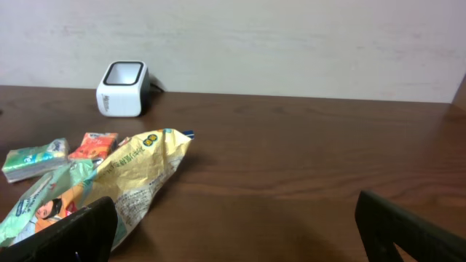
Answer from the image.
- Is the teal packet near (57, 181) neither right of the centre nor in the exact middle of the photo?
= yes
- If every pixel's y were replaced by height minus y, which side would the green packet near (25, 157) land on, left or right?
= left
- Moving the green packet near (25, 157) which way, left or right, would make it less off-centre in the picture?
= right
